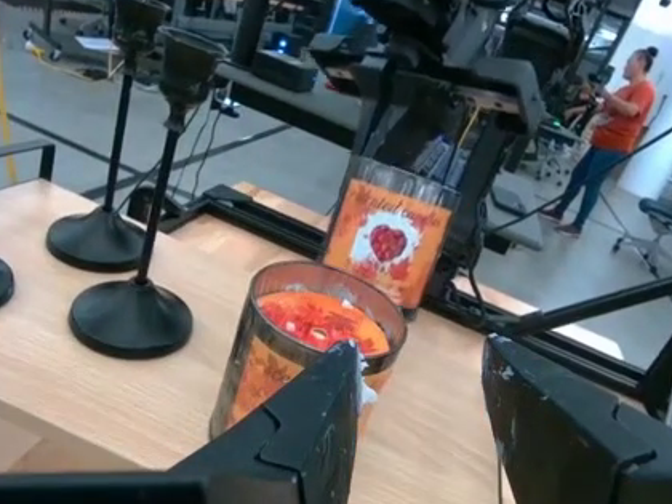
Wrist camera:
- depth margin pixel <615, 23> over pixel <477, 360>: 383.3cm
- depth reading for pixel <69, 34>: 432.4cm
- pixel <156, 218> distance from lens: 28.8cm
